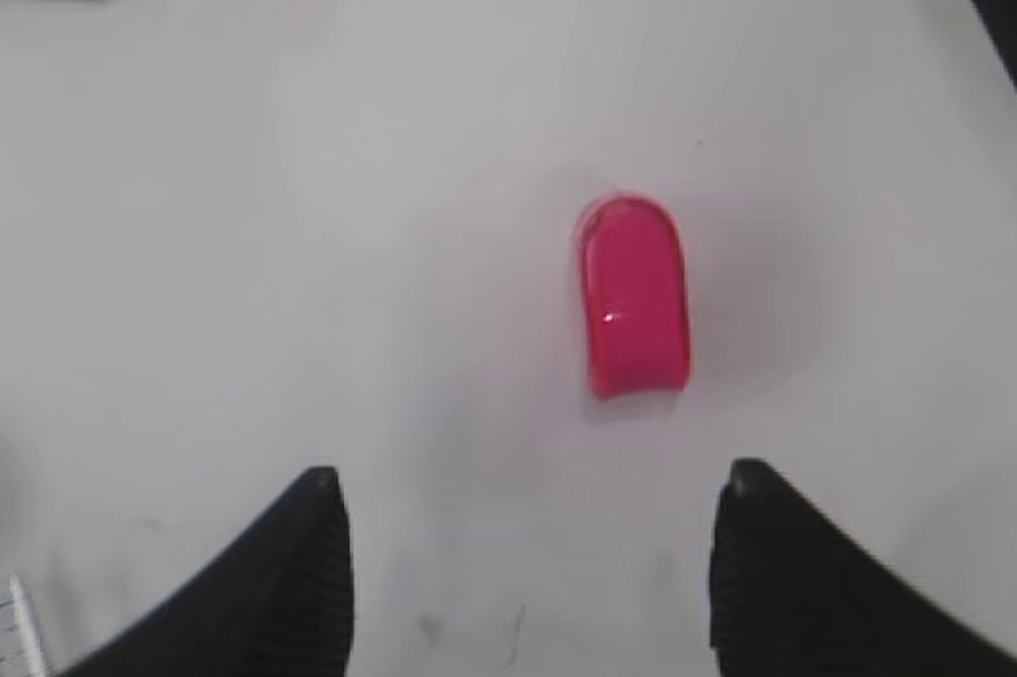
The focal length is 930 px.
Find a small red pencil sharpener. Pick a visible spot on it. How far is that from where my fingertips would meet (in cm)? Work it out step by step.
Where the fingertips would meet: pixel (525, 490), depth: about 12.1 cm
Small red pencil sharpener: pixel (633, 272), depth: about 17.0 cm
Ahead = object depth - fingertip depth = 17.0 - 12.1 = 4.9 cm
Right of the fingertips: about 1.9 cm
Down from the fingertips: about -2.9 cm
Distance = sqrt(ahead^2 + right^2 + down^2) = sqrt(4.9^2 + 1.9^2 + (-2.9)^2) = 6.0 cm
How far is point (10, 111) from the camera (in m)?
0.208
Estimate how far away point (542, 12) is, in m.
0.208
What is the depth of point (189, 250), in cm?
20.6
